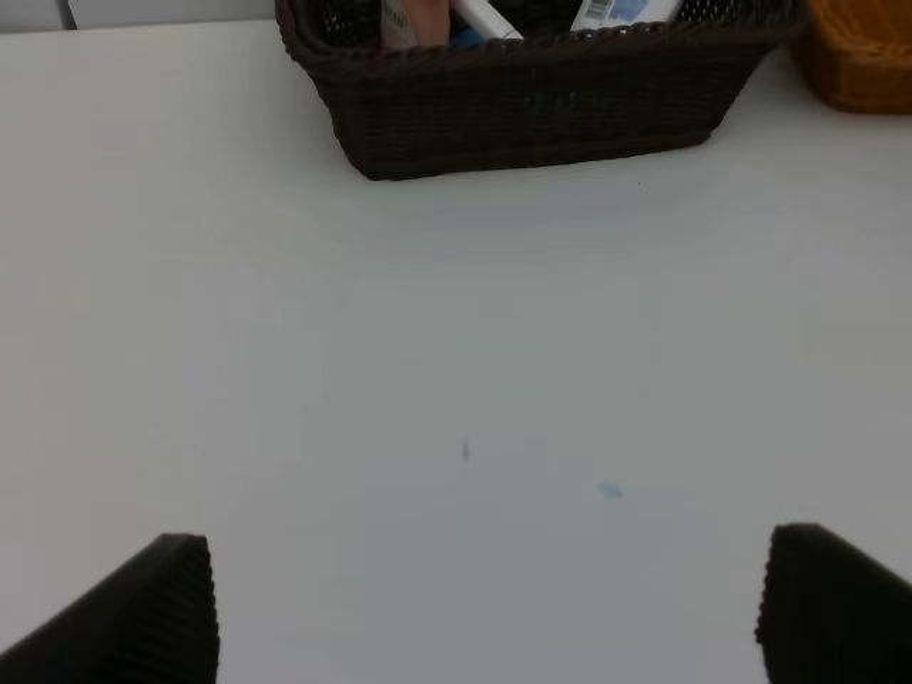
Question: Please report the left/right offset of the dark basket at pixel (559, 96) from the gripper. Report lengths in metres.
Answer: right by 0.050

Question: Identify whether the end effector should move up or down in the wrist image to point at the dark basket at pixel (559, 96).
Answer: up

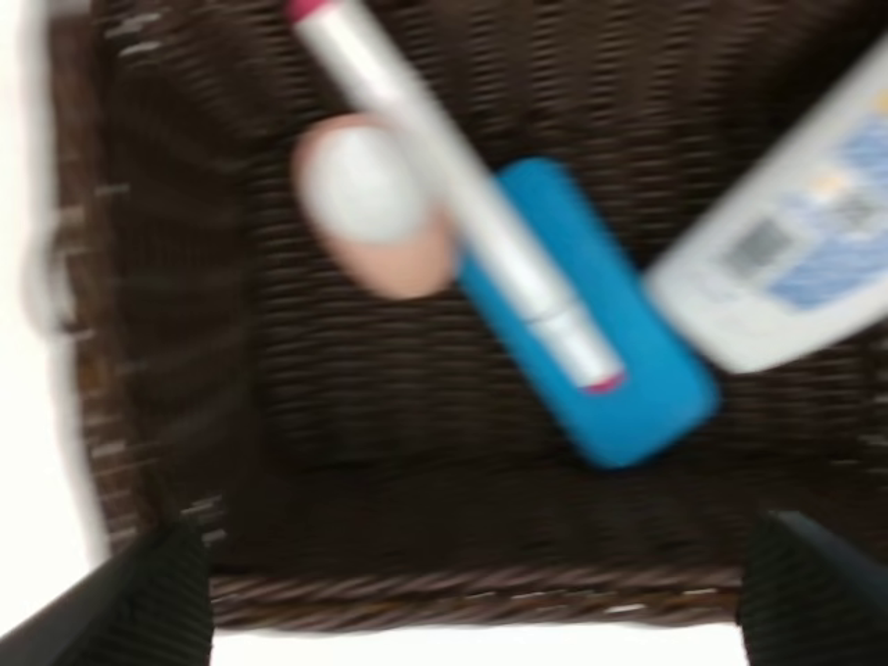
Question: Please report the left/right offset of the dark basket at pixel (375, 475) from the gripper. Report lengths in metres.
Answer: left by 0.029

Question: Identify whether the end effector should move up or down in the wrist image to point at the white pen.
Answer: up

